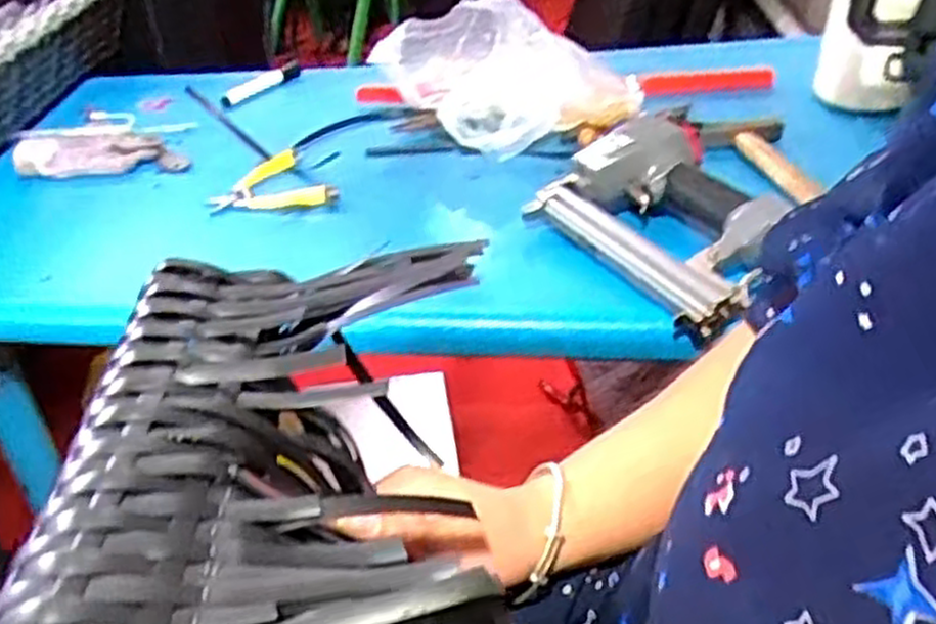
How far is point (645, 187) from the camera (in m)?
0.631
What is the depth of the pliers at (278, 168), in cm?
84.4
